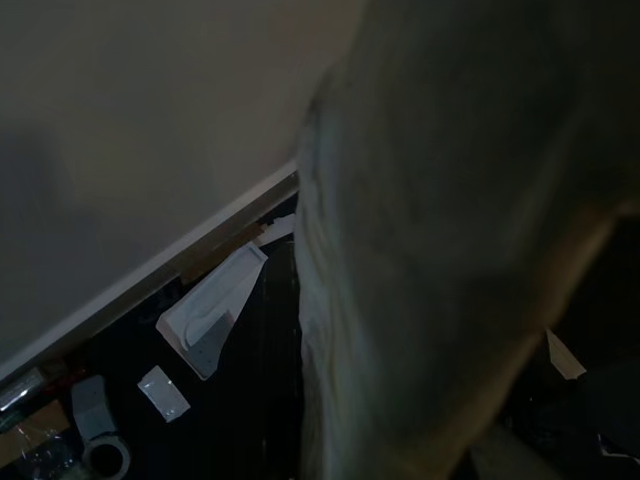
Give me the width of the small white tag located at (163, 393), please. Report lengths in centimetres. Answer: 3.7 cm.
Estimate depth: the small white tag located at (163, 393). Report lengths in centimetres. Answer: 59.5 cm.
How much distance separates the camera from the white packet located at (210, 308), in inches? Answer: 24.4 in.
